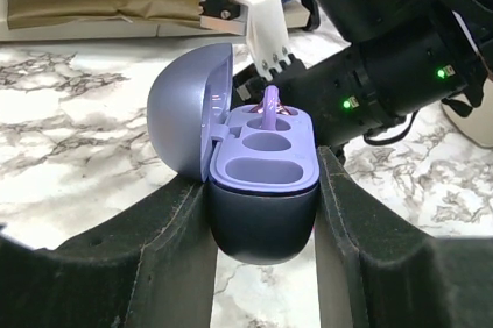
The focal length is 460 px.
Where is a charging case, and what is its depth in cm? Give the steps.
Pixel: (259, 173)
Edge pixels: (181, 57), (305, 244)
Size in the image = √((305 − 181)² + (244 − 57)²) = 224 px
Real size ≈ 5.5 cm
Depth = focal length × real size / size in the image = 460 × 5.5 / 224 = 11.3 cm
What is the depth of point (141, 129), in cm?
40.6
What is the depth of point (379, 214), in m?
0.091
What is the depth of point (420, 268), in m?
0.040
